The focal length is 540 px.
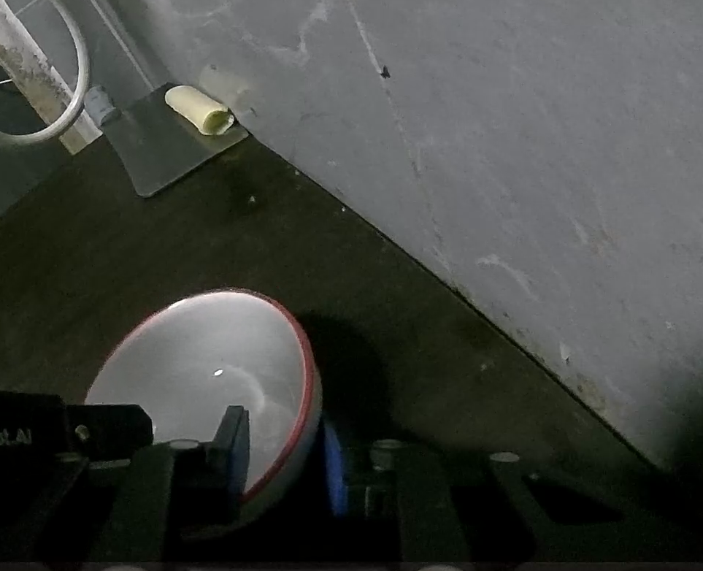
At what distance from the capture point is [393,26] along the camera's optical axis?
103 mm

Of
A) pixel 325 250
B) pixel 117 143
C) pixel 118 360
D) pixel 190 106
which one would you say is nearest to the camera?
pixel 118 360

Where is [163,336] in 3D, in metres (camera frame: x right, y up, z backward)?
(-0.062, -0.017, -0.171)

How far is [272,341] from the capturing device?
160mm

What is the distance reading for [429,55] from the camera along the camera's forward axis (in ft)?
0.330

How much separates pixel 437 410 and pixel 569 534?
0.094 meters

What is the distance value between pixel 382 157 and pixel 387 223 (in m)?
0.044

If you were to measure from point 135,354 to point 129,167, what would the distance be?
22.4 cm

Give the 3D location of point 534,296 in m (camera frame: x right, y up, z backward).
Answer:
(0.047, -0.003, -0.133)

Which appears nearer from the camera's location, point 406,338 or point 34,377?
point 406,338

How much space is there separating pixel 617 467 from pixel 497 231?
7.1 cm

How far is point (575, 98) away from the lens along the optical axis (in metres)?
0.075

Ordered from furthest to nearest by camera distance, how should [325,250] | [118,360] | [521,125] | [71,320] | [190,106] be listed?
[190,106]
[71,320]
[325,250]
[118,360]
[521,125]

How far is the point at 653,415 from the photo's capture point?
11.0cm

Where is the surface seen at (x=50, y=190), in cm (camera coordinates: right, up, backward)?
(-25.1, 8.2, -39.6)

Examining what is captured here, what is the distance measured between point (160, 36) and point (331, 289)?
0.253m

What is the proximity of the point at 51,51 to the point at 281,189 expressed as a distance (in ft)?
1.757

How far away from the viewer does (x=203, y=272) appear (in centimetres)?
24.3

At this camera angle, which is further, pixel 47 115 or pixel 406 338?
pixel 47 115

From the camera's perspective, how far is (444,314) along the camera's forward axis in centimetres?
18.1

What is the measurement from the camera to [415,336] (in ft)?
0.587

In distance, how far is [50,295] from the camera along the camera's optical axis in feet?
0.947

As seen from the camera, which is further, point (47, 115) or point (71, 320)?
point (47, 115)
